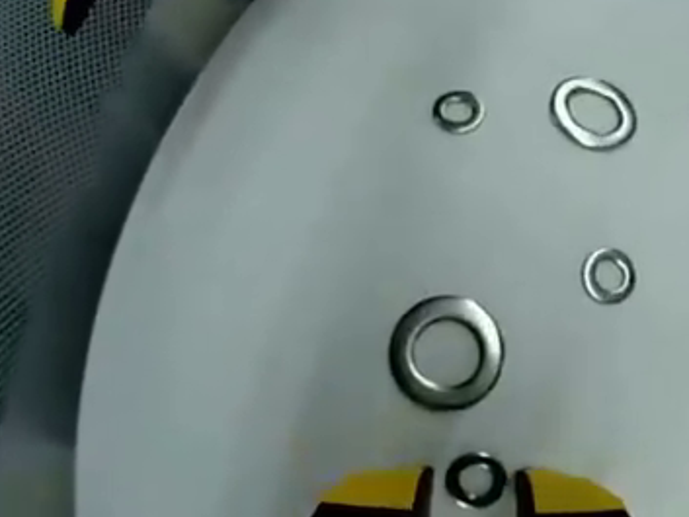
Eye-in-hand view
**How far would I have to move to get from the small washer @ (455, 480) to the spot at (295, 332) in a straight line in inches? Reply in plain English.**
Between the small washer @ (455, 480) and the spot at (295, 332), the distance is 2.8 inches.

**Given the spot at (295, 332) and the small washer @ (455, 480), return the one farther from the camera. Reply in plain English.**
Of the pair the spot at (295, 332) and the small washer @ (455, 480), the one farther out is the spot at (295, 332).

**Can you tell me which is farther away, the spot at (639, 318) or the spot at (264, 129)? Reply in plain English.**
Comparing the spot at (639, 318) with the spot at (264, 129), the object at greater depth is the spot at (264, 129).

